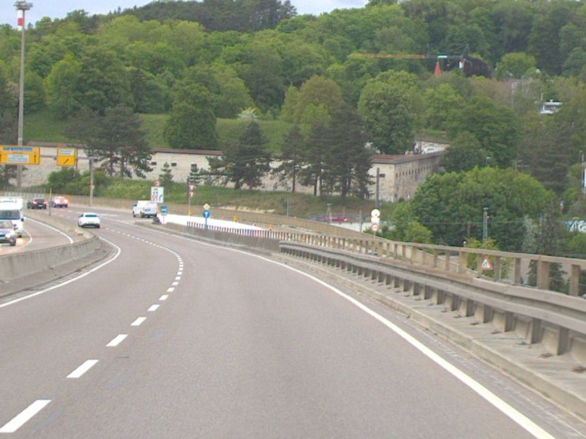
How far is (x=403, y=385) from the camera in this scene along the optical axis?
21208 millimetres

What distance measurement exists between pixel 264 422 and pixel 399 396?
284 cm

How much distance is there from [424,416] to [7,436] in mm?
3569

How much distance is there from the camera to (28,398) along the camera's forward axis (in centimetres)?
1942

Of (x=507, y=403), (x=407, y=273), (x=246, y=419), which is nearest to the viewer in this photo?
(x=246, y=419)

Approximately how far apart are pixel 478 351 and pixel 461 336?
320cm

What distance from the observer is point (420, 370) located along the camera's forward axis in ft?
76.4

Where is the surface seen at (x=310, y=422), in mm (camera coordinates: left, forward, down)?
(-133, 17262, 1518)

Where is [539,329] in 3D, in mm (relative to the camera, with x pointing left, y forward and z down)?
(-2970, 27733, 1316)

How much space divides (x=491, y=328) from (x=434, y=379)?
7054 millimetres

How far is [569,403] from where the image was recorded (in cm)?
1909

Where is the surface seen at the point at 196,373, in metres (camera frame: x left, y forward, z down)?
(0.95, 22.62, 1.51)

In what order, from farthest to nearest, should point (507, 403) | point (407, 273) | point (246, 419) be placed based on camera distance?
point (407, 273) > point (507, 403) > point (246, 419)

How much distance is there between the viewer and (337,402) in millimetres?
18986

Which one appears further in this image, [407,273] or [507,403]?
[407,273]

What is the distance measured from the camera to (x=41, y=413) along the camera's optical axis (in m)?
17.9

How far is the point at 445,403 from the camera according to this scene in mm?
19178

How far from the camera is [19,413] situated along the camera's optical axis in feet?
58.8

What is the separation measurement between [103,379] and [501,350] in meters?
5.71

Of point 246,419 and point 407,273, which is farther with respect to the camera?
point 407,273

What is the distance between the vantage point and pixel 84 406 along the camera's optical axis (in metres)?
18.7

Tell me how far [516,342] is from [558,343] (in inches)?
33.7
